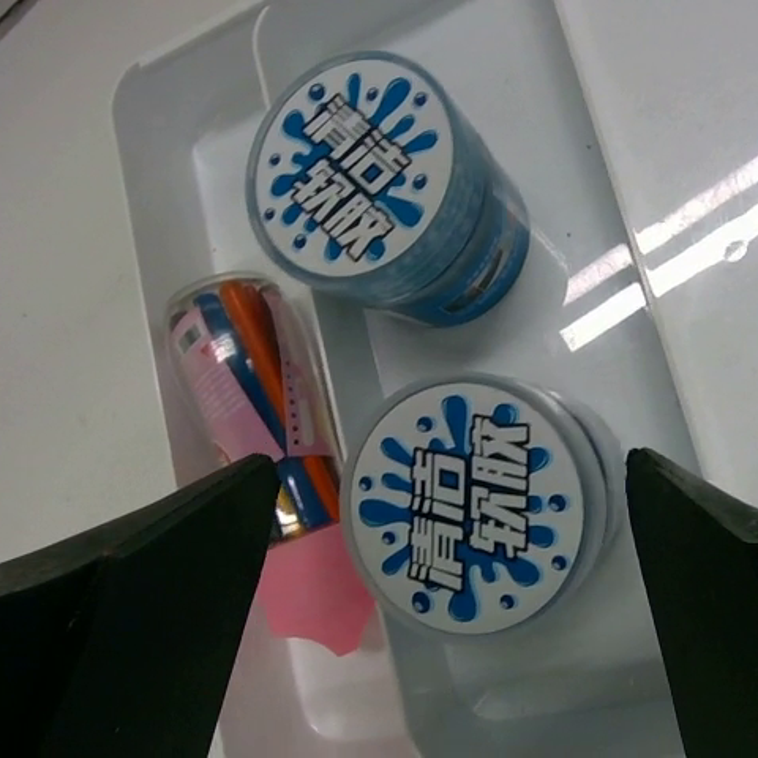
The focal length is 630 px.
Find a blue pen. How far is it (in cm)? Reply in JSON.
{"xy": [218, 322], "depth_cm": 21.1}
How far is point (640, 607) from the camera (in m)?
0.198
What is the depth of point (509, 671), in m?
0.213
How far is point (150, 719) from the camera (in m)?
0.091
